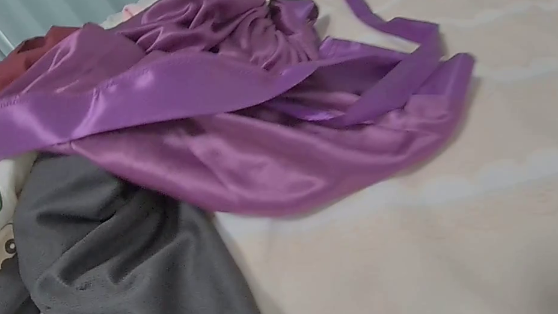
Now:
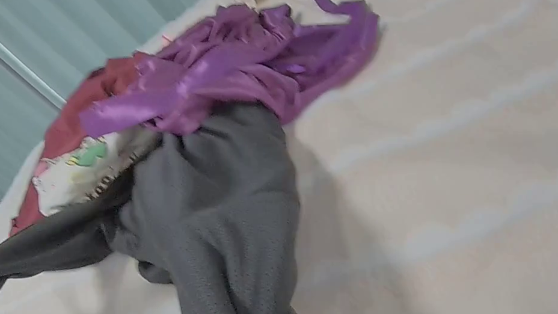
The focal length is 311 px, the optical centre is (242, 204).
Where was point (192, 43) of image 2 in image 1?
[162, 24]
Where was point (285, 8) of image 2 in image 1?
[310, 6]
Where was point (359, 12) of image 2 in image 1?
[432, 42]
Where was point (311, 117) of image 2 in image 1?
[351, 226]
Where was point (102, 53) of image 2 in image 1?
[73, 15]
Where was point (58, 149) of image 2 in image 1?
out of view
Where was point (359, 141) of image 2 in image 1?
out of view
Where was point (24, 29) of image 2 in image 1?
out of view
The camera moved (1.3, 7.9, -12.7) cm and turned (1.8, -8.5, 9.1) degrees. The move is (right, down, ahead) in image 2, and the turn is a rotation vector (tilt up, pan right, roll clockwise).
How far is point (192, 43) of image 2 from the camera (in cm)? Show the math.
Match in image 1: (162, 24)
Lens distortion: too large to triangulate
Depth by eye ≈ 34.7 cm
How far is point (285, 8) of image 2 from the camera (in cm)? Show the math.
Match in image 1: (310, 6)
Lens distortion: too large to triangulate
Depth by eye ≈ 37.1 cm
